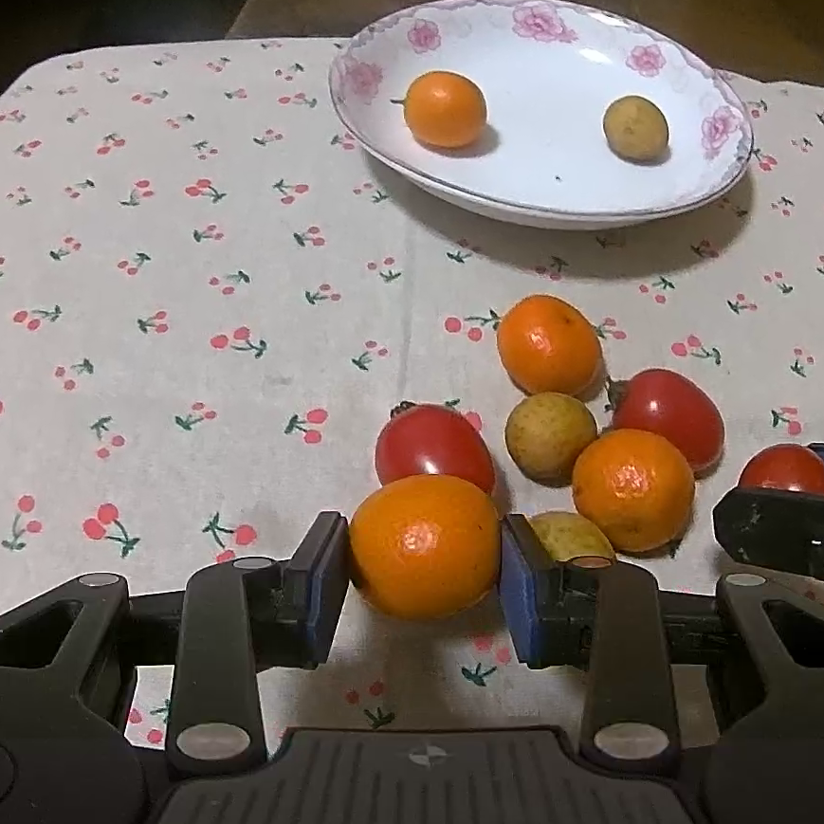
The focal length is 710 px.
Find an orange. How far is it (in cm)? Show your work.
Pixel: (426, 549)
Edge pixels: (424, 475), (424, 619)
Apparent size = 619 - 475 = 144 px
Physical size: about 3.0 cm
Depth = focal length * physical size / apparent size = 710 * 3.0 / 144 = 14.8 cm
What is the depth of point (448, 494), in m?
0.142
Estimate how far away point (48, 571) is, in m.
0.181
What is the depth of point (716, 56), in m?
0.932
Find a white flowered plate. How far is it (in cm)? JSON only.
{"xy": [547, 65], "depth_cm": 34.2}
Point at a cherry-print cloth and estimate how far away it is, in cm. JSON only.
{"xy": [141, 335], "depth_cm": 23.4}
